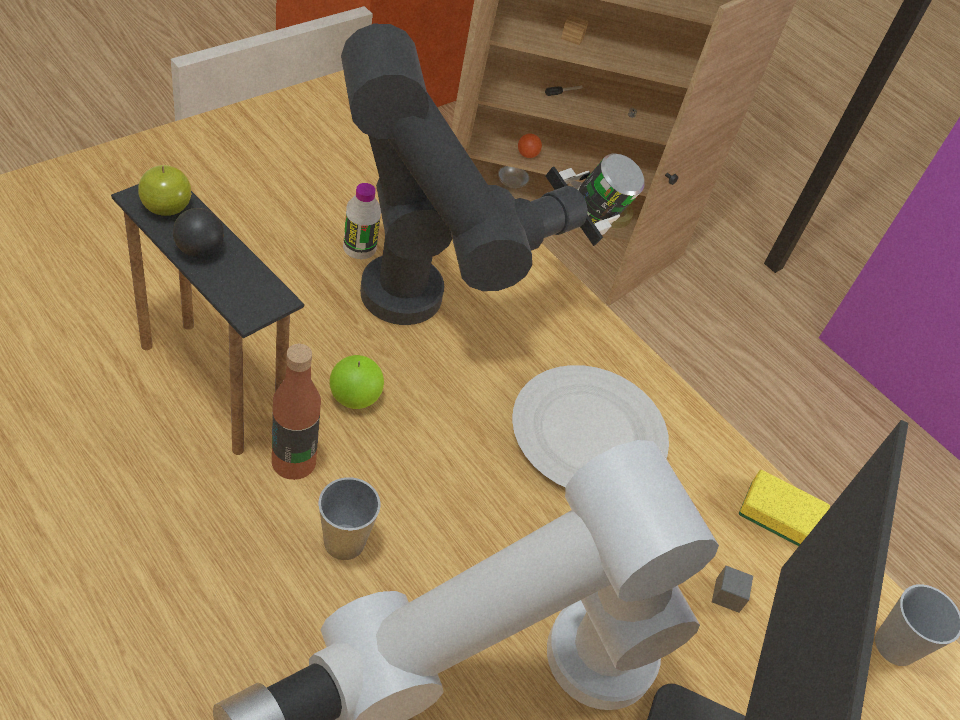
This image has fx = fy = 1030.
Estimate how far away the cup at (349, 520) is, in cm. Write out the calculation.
Actual size ≈ 10.6 cm
Endpoints: (349, 477), (349, 559)
Size in the image = 559 - 477 = 82 px
Distance = focal length × actual size / size in the image = 1030 × 10.6 / 82 = 133.1 cm
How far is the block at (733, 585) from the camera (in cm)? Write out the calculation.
Actual size ≈ 5.3 cm
Endpoints: (725, 607), (739, 570)
Size in the image = √((739 - 725)² + (607 - 570)²) = 40 px
Distance = focal length × actual size / size in the image = 1030 × 5.3 / 40 = 136.5 cm
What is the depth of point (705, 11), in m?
2.461
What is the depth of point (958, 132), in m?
2.307
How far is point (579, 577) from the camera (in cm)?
99.0
